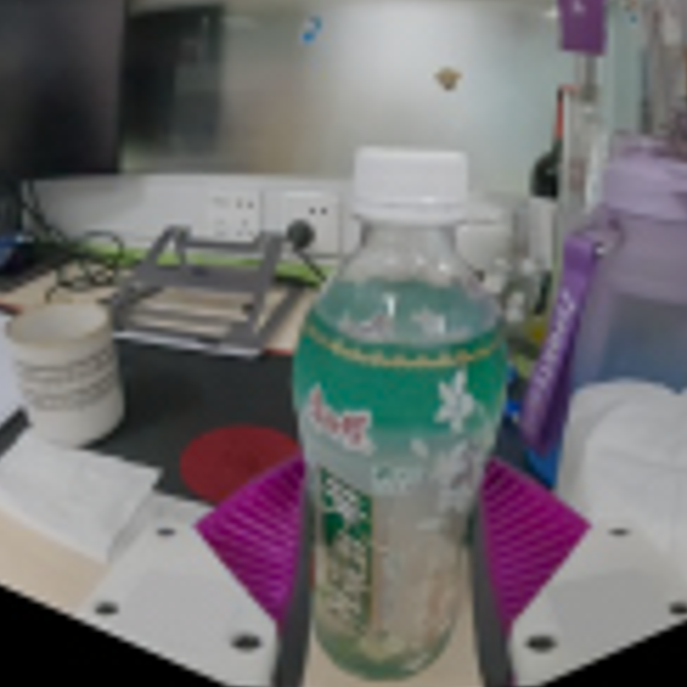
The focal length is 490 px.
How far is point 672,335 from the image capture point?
21.7cm

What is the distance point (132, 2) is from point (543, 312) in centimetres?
73.4

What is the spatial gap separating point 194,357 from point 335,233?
27.2 centimetres

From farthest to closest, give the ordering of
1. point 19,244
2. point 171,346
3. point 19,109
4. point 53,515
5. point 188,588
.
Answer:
point 19,244 → point 19,109 → point 171,346 → point 53,515 → point 188,588

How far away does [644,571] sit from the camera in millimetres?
79

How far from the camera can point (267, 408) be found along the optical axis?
0.39 metres

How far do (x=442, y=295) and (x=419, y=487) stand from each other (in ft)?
0.15

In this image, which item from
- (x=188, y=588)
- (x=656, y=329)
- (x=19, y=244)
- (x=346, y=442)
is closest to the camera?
(x=188, y=588)

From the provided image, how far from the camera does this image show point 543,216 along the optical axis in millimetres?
523

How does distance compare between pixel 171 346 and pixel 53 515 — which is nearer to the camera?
pixel 53 515

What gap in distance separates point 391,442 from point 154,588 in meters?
0.06

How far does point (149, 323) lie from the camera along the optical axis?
1.716 ft

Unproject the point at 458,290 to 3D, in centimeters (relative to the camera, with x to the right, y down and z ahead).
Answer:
(2.5, -1.1, 10.5)

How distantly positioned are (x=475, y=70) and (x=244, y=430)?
51.8 cm

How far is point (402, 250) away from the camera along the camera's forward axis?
106mm

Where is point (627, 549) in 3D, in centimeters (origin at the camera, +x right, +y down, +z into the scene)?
(6.0, 4.8, 8.8)

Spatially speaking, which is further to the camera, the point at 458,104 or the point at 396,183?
the point at 458,104

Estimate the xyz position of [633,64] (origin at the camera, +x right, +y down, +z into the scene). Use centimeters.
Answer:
(28.7, -26.6, 36.7)

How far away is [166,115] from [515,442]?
0.64 metres

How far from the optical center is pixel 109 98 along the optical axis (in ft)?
1.89

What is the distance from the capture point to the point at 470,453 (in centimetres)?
11.0

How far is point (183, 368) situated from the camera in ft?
1.45

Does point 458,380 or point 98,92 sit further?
point 98,92
